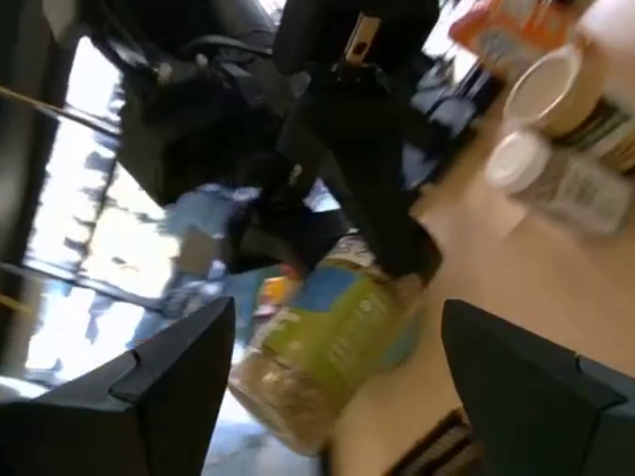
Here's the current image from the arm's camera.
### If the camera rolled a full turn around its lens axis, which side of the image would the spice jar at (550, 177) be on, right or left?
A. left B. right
B.

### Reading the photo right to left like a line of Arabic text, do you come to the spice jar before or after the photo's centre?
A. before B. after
A.

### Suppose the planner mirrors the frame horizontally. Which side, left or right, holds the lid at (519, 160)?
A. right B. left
B.

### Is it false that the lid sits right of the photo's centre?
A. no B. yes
A.

